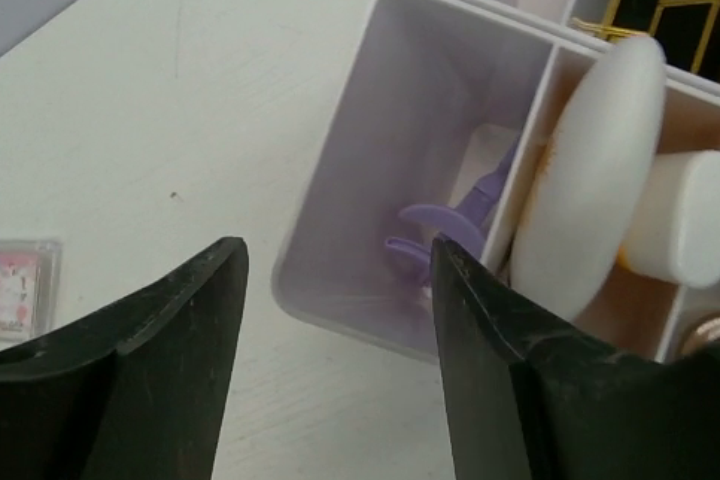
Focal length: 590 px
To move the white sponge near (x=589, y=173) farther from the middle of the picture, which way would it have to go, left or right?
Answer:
right
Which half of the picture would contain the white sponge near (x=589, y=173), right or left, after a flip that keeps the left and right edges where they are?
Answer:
right
